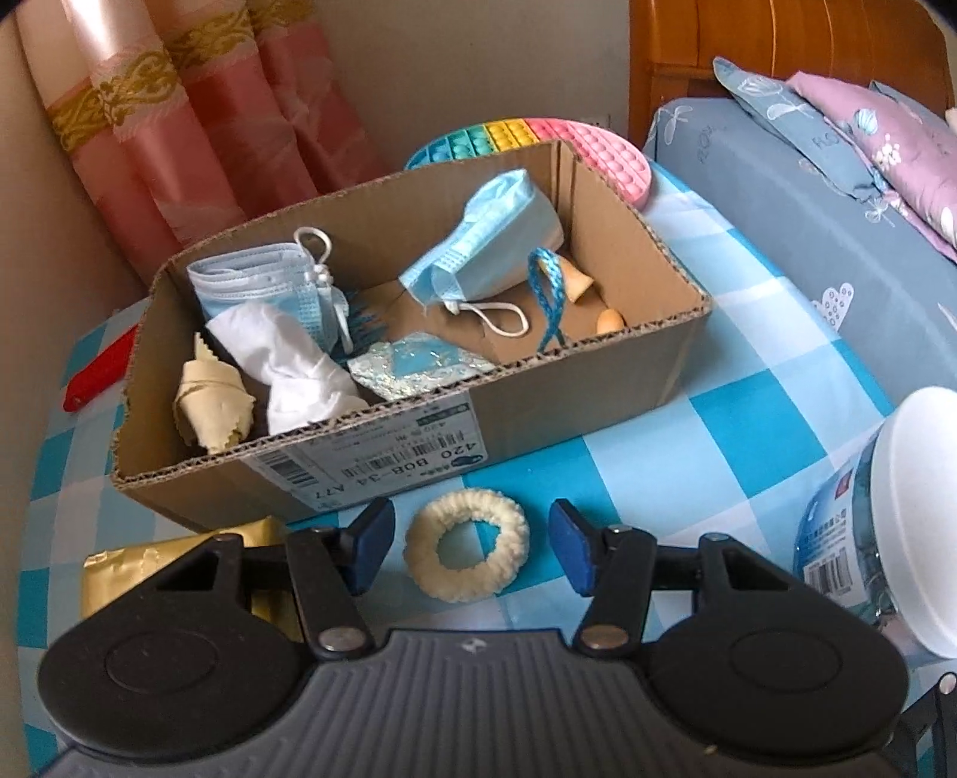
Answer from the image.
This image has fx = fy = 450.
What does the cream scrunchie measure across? Approx. 4.5 cm
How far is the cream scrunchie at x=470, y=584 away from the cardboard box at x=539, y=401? Approx. 6.8 cm
